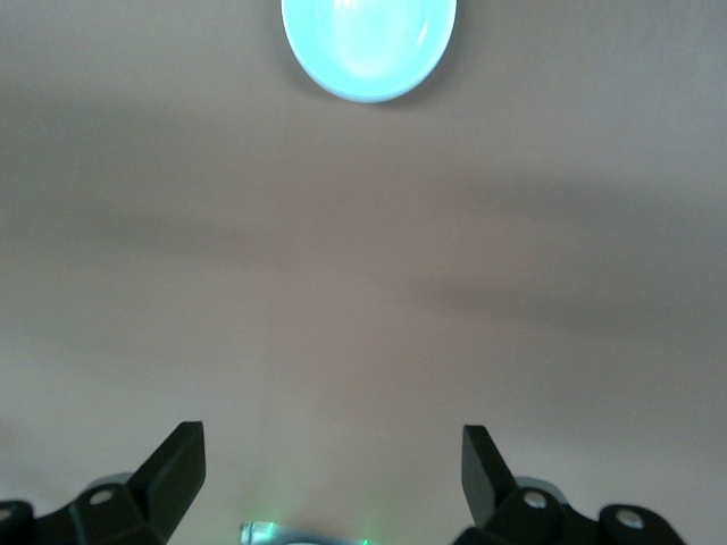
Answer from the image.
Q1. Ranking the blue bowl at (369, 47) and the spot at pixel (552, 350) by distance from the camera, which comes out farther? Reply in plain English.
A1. In this photo, of the blue bowl at (369, 47) and the spot at pixel (552, 350), the more distant one is the spot at pixel (552, 350).

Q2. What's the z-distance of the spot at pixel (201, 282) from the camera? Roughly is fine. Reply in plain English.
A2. In camera coordinates, the spot at pixel (201, 282) has a depth of 18 in.

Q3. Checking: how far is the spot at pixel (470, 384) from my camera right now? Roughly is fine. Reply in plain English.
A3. The spot at pixel (470, 384) appears at a camera distance of 19 in.

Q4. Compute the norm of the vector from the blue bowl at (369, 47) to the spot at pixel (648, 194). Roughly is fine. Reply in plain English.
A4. The 3D distance between the blue bowl at (369, 47) and the spot at pixel (648, 194) comes to 11 in.

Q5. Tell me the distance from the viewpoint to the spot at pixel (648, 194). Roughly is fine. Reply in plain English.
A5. From where the picture was taken, the spot at pixel (648, 194) is about 15 in away.

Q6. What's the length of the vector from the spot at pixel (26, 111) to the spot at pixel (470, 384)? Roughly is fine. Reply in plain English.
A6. Measured in 3D, the distance from the spot at pixel (26, 111) to the spot at pixel (470, 384) is 20 in.

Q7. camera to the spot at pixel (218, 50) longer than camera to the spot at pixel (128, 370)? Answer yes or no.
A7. No.

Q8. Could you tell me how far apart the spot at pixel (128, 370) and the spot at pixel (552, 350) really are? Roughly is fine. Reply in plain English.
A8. The distance of the spot at pixel (128, 370) from the spot at pixel (552, 350) is about 19 in.

